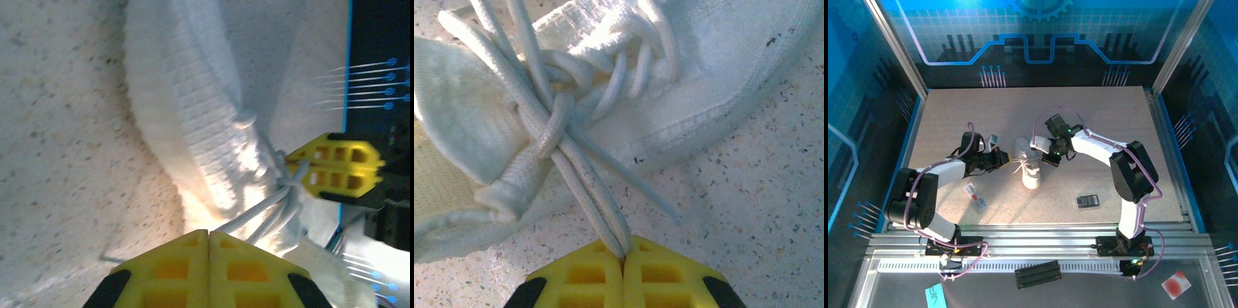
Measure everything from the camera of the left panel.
Measured in 3D, the distance from the shoe @ column 192, row 115 to the spot at column 190, row 104 is 0.6 cm.
The distance from the spot at column 400, row 102 to the spot at column 184, row 119 is 72.0 cm.
Of the spot at column 342, row 208 and the spot at column 83, row 243, the shallower in depth is the spot at column 83, row 243.
